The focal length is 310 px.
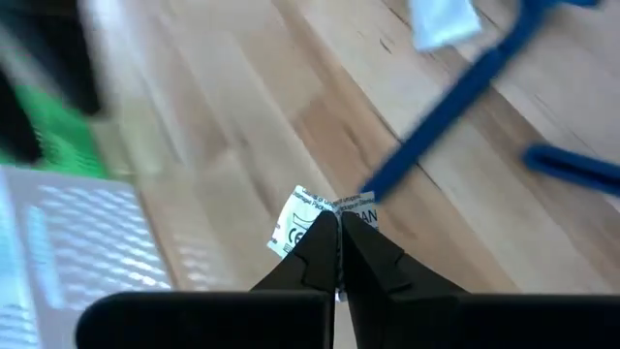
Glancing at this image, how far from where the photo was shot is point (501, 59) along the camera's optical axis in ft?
0.428

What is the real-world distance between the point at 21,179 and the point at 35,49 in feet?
0.405

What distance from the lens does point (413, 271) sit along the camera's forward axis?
6.6 cm

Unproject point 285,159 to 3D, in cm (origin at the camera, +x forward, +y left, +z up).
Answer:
(18.7, 1.6, 1.0)

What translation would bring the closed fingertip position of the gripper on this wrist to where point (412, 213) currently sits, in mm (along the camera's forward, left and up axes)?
(40, -38, 1)

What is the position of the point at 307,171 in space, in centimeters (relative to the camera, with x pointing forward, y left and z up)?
(17.9, 0.2, 0.3)

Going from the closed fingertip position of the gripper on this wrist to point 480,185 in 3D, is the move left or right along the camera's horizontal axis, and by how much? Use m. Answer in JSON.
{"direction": "right", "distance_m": 0.064}

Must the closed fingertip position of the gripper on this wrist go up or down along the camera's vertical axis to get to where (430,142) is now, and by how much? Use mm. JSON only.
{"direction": "up", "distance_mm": 34}

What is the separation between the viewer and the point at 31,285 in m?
0.154

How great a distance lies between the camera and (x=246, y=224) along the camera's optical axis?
0.198 m

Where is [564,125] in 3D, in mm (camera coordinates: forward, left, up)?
(123, -100, 20)

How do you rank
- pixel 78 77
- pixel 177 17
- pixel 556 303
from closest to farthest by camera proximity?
pixel 556 303
pixel 78 77
pixel 177 17

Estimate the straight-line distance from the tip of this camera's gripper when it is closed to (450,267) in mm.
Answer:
64

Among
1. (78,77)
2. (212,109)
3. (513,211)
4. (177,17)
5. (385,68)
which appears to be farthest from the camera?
(177,17)

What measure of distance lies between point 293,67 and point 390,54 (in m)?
0.059

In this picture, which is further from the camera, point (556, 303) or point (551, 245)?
point (551, 245)

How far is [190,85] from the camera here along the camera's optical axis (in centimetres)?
23.3

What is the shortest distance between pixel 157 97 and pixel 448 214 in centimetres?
23.0

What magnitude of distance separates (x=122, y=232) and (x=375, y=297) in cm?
21.0

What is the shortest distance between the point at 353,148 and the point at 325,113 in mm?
27

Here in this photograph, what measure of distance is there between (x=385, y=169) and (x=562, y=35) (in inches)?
3.50

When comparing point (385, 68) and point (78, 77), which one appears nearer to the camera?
point (78, 77)

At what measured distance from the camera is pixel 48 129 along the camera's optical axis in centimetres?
25.6

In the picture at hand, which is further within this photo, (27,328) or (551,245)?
(27,328)

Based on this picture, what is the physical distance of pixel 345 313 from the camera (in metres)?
0.163

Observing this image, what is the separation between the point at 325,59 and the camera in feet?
0.585

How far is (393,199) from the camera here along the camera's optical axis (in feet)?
0.507
